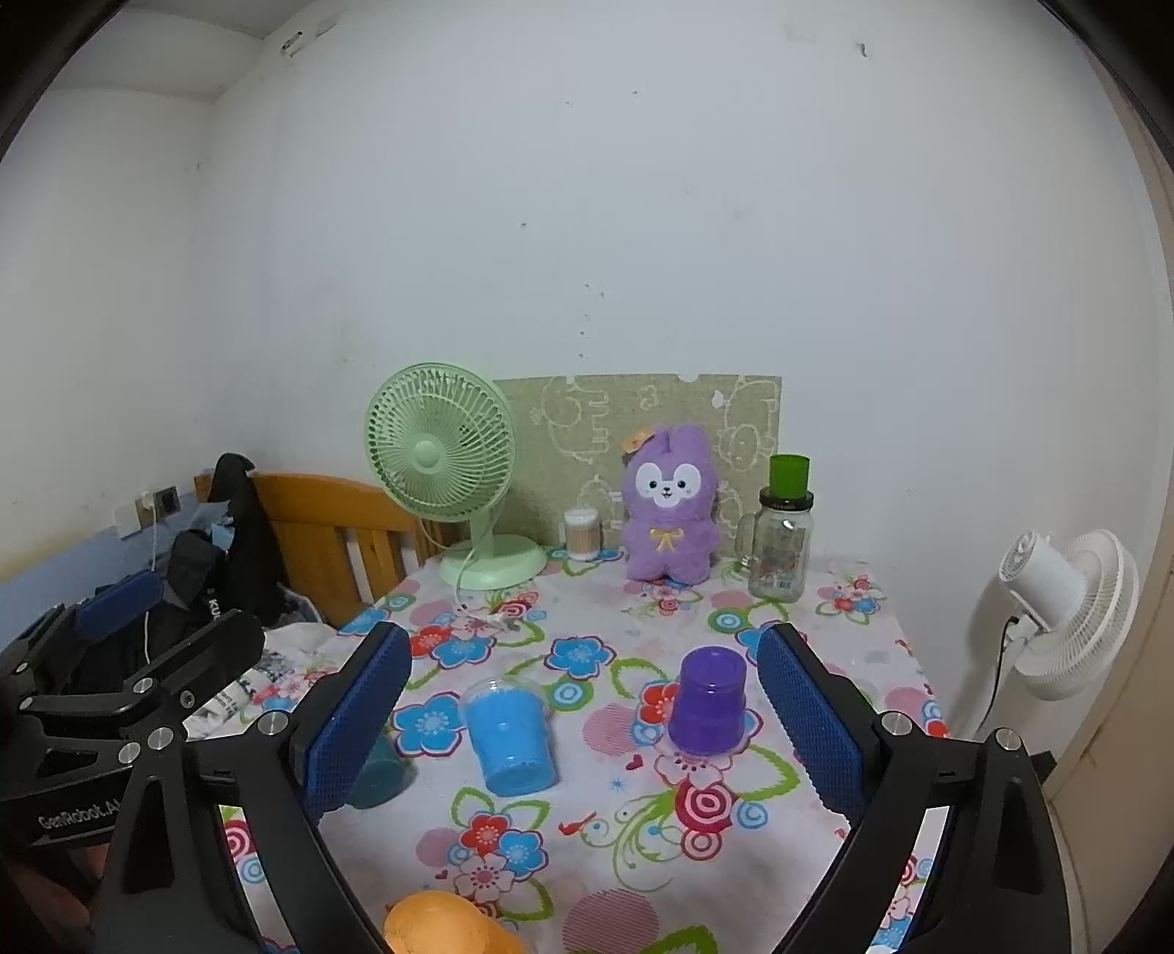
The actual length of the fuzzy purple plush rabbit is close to 21.8 cm.
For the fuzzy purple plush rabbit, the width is 12.2 cm.
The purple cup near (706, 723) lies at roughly 31.4 cm from the camera.
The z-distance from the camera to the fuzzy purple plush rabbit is 61.7 cm.
